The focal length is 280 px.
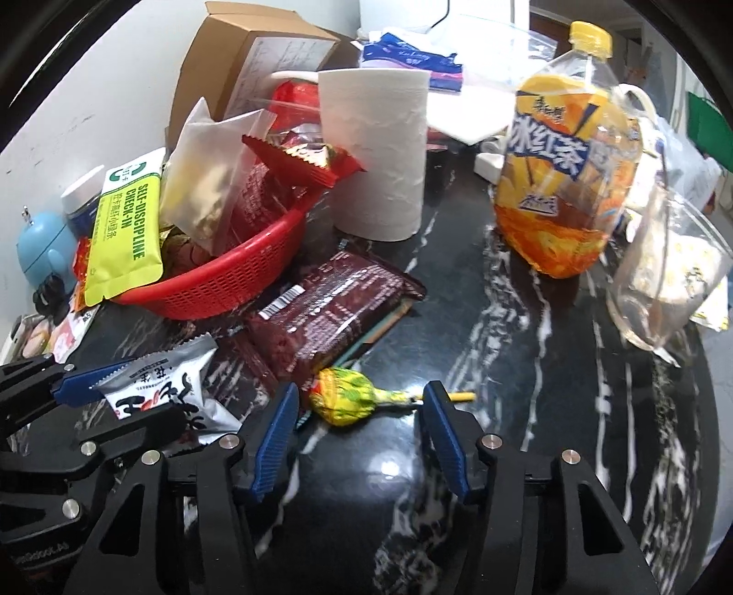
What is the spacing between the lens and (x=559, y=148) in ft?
0.392

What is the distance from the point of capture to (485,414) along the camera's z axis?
124 mm

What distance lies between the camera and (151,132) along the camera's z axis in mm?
282

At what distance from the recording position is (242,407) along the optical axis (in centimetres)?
13.1

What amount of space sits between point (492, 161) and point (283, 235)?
280mm

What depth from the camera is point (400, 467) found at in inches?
4.39

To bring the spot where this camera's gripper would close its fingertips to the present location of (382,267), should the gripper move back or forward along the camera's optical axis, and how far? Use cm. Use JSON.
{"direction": "forward", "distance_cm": 2.9}

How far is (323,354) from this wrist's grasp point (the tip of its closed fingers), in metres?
0.025

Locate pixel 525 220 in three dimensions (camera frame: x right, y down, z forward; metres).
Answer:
(0.122, -0.068, 0.175)

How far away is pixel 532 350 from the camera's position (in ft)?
0.477

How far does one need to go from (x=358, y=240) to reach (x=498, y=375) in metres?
0.139

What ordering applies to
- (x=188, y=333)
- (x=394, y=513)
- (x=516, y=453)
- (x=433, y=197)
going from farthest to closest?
1. (x=433, y=197)
2. (x=188, y=333)
3. (x=394, y=513)
4. (x=516, y=453)

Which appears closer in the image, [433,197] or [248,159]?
[248,159]

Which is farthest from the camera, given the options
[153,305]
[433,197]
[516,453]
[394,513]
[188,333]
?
[433,197]

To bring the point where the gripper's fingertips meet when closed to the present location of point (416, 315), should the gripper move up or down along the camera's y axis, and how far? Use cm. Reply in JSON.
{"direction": "up", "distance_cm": 3.5}

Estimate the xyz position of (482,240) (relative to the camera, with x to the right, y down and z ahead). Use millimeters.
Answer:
(101, -59, 212)

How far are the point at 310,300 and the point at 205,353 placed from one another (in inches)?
2.33

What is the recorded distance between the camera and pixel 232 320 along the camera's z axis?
0.554 feet

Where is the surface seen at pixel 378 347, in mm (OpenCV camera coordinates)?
(10, 19, 152)

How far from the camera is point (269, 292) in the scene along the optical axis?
0.595 feet

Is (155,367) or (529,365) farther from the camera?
(529,365)

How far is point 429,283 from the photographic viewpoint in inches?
7.17

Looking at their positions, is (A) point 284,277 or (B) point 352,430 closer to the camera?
(B) point 352,430

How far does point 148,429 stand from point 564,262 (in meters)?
0.257

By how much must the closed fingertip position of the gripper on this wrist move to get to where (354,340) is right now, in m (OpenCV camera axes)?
(-0.004, -0.023, 0.008)

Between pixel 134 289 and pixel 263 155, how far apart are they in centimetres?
9.6

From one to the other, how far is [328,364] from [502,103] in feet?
1.258
